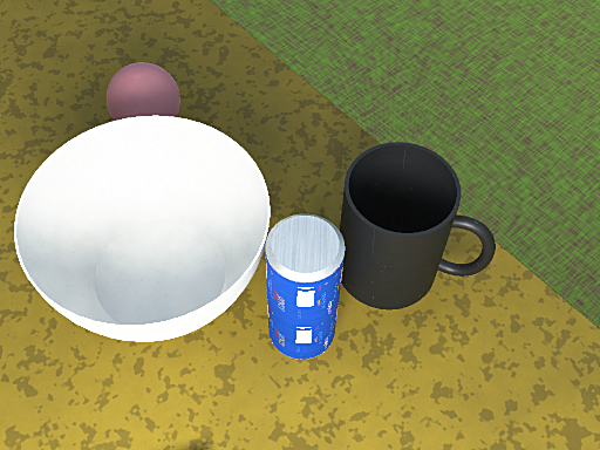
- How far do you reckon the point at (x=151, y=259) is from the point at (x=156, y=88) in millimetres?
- 153 millimetres.
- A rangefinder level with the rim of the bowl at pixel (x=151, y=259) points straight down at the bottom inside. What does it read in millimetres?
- 91 millimetres.
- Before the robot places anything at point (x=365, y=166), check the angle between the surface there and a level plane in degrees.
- 90 degrees.
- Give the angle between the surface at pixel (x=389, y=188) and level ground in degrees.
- 90 degrees.
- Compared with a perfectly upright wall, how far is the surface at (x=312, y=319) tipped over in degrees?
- 0 degrees.
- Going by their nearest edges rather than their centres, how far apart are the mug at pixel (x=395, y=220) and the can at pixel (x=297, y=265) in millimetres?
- 26 millimetres.
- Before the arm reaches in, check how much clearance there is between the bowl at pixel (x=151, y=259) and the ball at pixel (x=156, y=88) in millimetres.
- 57 millimetres.
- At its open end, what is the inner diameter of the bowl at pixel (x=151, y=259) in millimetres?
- 181 millimetres.
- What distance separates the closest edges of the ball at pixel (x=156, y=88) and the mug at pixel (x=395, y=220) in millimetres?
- 190 millimetres.
